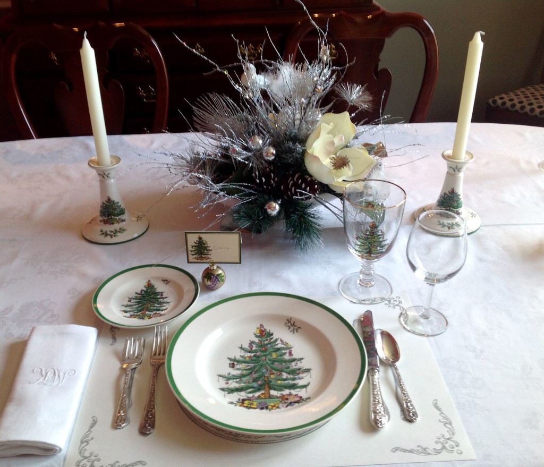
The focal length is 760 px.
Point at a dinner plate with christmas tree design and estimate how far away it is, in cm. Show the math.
Pixel: (265, 367)
Opposite edges: (167, 372), (365, 359)
Apparent span = sqrt((365 - 167)^2 + (372 - 359)^2) = 198 px
Physical span ≈ 27.1 cm
Distance from the camera = focal length * physical span / apparent span = 760 * 27.1 / 198 = 104.0 cm
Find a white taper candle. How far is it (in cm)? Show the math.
Pixel: (94, 103)
Opposite edges: (85, 33), (104, 164)
Apparent span = sqrt((104 - 85)^2 + (164 - 33)^2) = 132 px
Physical span ≈ 22.3 cm
Distance from the camera = focal length * physical span / apparent span = 760 * 22.3 / 132 = 128.4 cm
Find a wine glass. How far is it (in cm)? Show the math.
Pixel: (433, 264)
Opposite edges: (422, 335), (443, 211)
Apparent span = sqrt((443 - 422)^2 + (335 - 211)^2) = 126 px
Physical span ≈ 18.0 cm
Distance from the camera = focal length * physical span / apparent span = 760 * 18.0 / 126 = 108.6 cm
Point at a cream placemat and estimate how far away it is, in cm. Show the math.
Pixel: (299, 450)
Opposite edges: (77, 421), (456, 412)
Apparent span = sqrt((456 - 77)^2 + (421 - 412)^2) = 379 px
Physical span ≈ 47.8 cm
Distance from the camera = focal length * physical span / apparent span = 760 * 47.8 / 379 = 95.9 cm
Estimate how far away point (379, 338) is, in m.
1.09
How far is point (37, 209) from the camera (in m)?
1.44
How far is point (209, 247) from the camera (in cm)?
122.3
